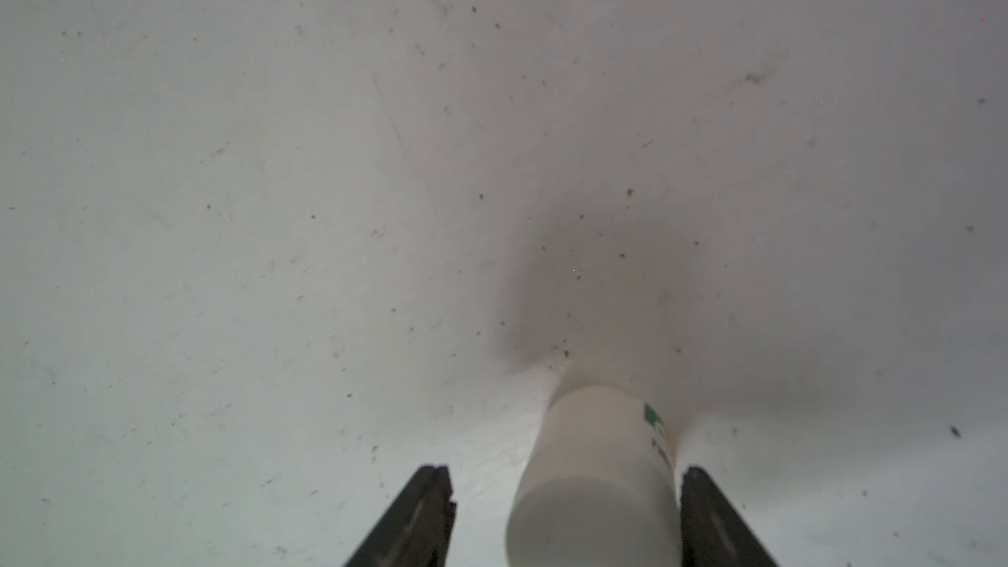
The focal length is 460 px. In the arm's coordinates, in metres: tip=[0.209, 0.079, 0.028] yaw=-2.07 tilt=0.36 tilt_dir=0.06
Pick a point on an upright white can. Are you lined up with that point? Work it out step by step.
Upright white can: at (593, 532)
Spot straight below the gripper: (554, 492)
Gap right in the picture ≈ 0.010 m
Gap up in the picture ≈ 0.003 m
Picture right, in the arm's axes = (cos(yaw), sin(yaw)) = (cos(-2.07), sin(-2.07)) = (-0.479, -0.878)
Picture up, in the arm's axes = (-sin(yaw), cos(yaw)) = (0.878, -0.479)
Move = gap right × picture right + gap up × picture up = 0.010 × (-0.479, -0.878) + 0.003 × (0.878, -0.479) = (-0.002, -0.010) m
New position = tip + move = (0.209, 0.079) + (-0.002, -0.010) = (0.207, 0.069) m
Distance to move = √((-0.002)² + (-0.010)²) = 0.010 m
Lined up (within 0.02 m)? 0.010 < 0.02, so yes
